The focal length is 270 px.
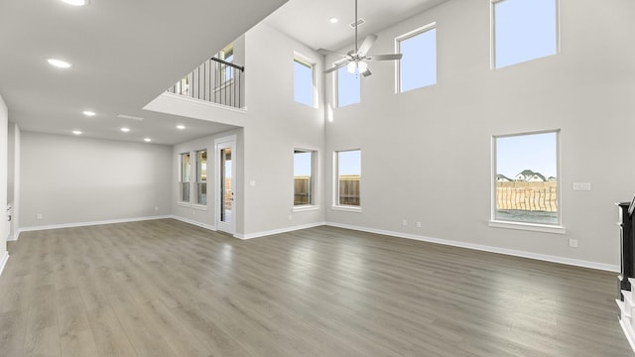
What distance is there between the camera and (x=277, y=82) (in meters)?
6.42

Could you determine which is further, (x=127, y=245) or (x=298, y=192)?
(x=298, y=192)

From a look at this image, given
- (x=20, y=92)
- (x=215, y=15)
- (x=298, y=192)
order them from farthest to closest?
(x=298, y=192)
(x=20, y=92)
(x=215, y=15)

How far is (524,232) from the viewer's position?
14.5 feet

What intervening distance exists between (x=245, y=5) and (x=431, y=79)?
4.84 m

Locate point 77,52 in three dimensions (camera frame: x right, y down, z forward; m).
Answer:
(-2.21, -1.17, 2.46)

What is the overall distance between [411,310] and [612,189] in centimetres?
361

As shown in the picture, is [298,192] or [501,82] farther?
[298,192]

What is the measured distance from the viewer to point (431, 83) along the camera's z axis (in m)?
5.58

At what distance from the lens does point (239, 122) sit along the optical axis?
5637mm

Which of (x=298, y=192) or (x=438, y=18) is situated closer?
(x=438, y=18)

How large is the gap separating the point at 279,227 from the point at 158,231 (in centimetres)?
292

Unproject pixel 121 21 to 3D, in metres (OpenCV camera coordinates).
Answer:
(-1.46, -1.17, 1.99)

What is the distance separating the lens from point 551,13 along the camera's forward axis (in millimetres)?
4312

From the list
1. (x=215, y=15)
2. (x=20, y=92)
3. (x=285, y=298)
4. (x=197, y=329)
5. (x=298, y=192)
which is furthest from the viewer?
(x=298, y=192)

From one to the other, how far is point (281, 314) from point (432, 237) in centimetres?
396

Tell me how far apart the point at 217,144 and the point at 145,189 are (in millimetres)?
3523

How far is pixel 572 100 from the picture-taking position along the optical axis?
13.3 ft

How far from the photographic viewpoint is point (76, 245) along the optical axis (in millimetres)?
5086

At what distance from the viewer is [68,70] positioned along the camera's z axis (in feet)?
9.45

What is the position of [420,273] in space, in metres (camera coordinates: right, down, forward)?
(1.41, 1.30, 3.66)

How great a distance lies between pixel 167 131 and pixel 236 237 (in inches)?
120

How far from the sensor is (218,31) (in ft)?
6.98
